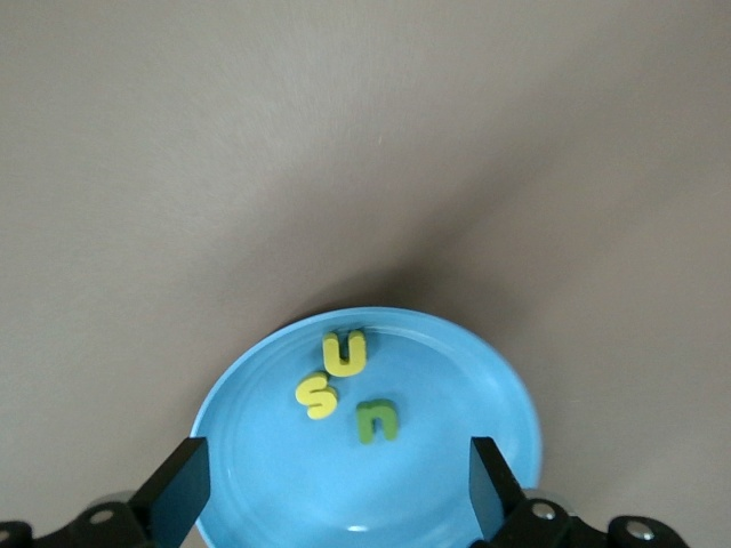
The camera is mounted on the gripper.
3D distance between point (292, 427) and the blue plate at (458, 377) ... 0.10 m
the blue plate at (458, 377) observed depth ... 0.25 m
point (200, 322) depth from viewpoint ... 0.24 m
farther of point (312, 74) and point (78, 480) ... point (78, 480)
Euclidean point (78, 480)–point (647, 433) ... 0.36 m
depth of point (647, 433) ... 0.29 m
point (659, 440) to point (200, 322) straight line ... 0.30 m
